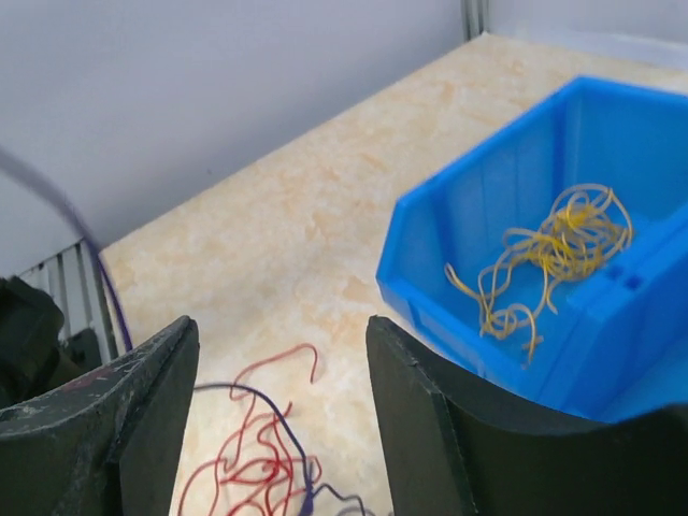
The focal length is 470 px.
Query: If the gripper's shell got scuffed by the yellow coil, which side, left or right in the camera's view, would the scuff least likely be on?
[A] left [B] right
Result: [A] left
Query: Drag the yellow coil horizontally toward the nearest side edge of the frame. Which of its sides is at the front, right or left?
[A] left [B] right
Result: [B] right
